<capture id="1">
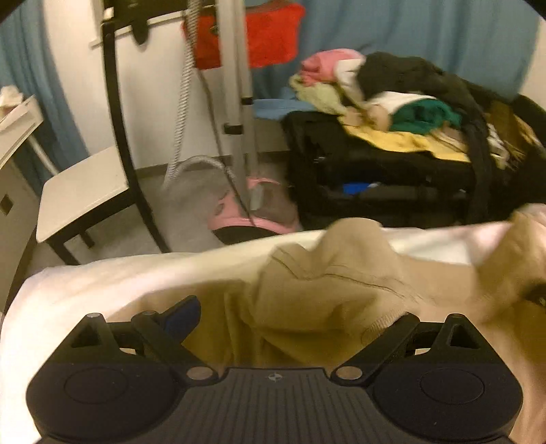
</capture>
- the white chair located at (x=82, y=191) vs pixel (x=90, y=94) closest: the white chair located at (x=82, y=191)
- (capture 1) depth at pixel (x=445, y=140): 64.8 cm
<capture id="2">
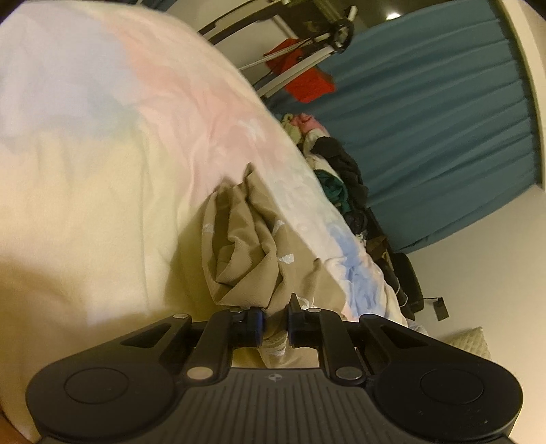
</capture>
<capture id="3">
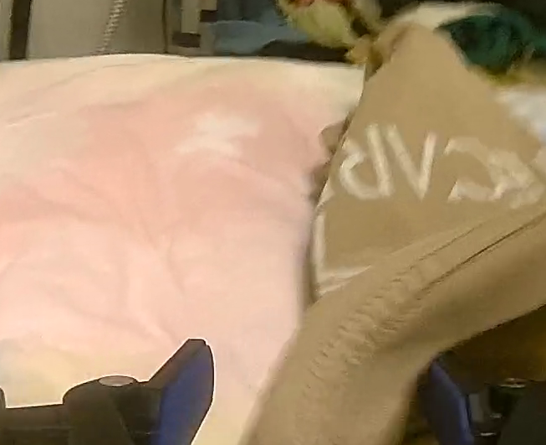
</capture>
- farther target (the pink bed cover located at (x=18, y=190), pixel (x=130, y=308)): the pink bed cover located at (x=18, y=190)
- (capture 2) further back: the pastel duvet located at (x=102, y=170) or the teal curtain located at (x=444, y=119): the teal curtain
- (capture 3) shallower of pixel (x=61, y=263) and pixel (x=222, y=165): pixel (x=61, y=263)
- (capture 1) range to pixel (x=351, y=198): 66.5 cm
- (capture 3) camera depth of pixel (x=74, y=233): 38.5 cm
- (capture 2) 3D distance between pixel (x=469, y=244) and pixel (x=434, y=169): 72.7 cm
